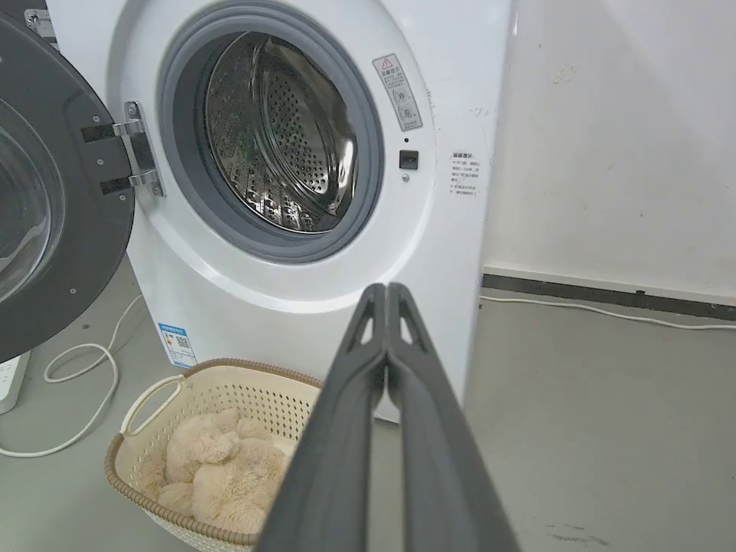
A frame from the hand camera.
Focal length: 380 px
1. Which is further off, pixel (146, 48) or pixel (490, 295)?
pixel (490, 295)
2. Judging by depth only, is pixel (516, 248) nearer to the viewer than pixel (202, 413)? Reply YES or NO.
NO
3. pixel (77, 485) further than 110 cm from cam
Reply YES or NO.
NO
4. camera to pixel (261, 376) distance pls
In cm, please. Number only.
61.7
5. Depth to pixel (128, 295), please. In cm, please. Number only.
112.1
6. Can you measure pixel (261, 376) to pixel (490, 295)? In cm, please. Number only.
66.7
